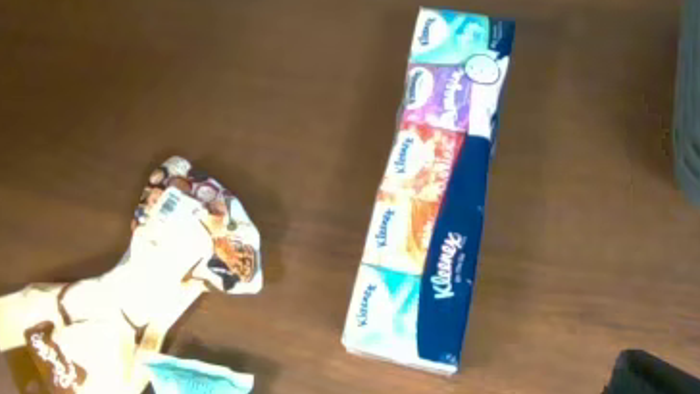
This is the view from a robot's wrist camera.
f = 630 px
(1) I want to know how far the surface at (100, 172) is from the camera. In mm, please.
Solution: 542
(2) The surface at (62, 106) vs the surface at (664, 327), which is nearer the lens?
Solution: surface at (664, 327)
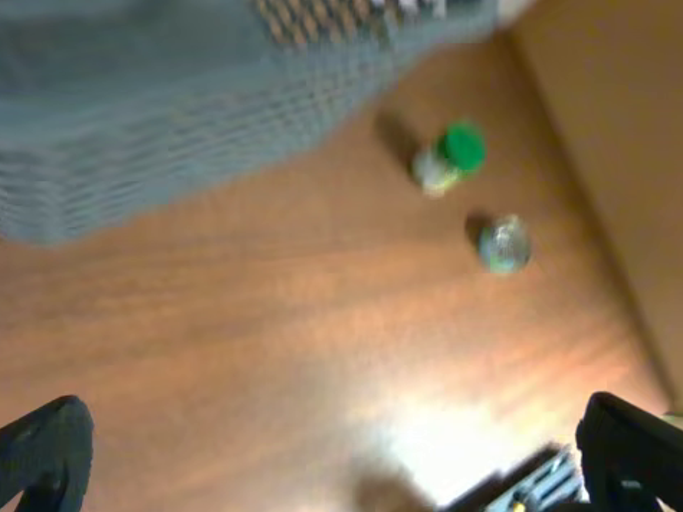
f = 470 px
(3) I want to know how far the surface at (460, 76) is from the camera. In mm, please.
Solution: 810
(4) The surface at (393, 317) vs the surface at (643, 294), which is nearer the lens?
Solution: surface at (393, 317)
